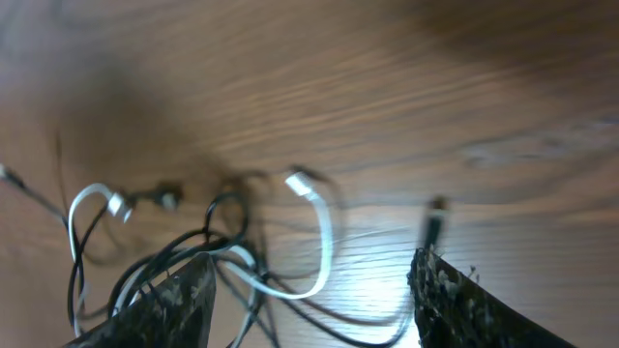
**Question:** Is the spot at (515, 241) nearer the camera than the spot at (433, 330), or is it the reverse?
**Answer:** The spot at (433, 330).

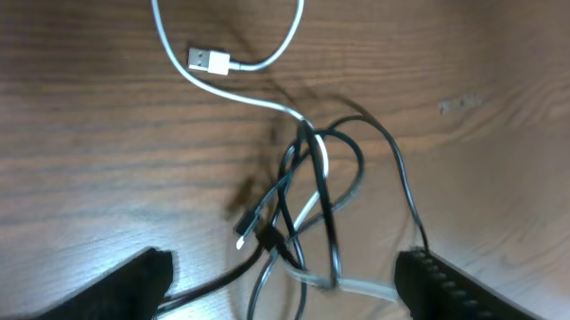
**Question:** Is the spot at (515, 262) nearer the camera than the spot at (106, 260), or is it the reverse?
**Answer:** The spot at (106, 260).

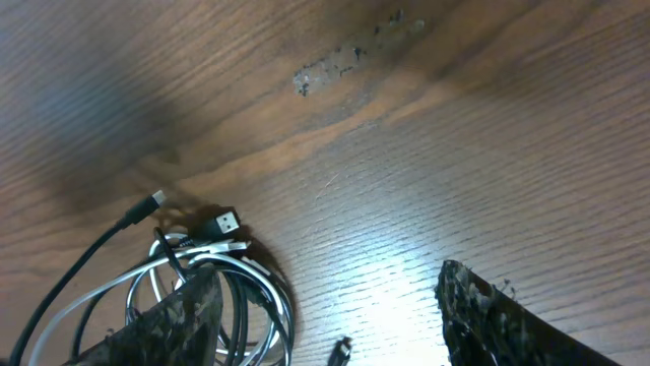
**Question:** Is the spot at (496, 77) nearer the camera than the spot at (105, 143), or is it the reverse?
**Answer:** The spot at (496, 77).

